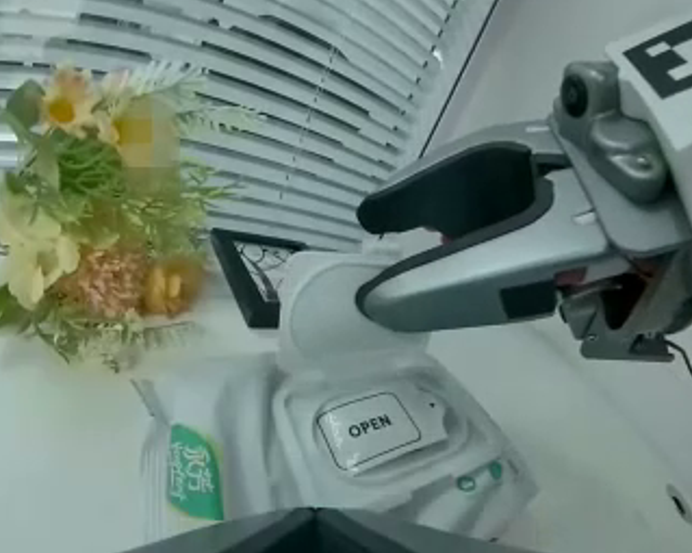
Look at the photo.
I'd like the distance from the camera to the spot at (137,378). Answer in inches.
About 6.3 in.
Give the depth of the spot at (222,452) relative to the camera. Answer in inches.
About 4.0 in.
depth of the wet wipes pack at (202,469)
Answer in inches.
About 3.7 in.
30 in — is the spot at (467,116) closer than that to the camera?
Yep.
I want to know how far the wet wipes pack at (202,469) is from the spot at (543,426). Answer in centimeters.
About 31.9 cm.
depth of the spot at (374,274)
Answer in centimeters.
About 14.2 cm.
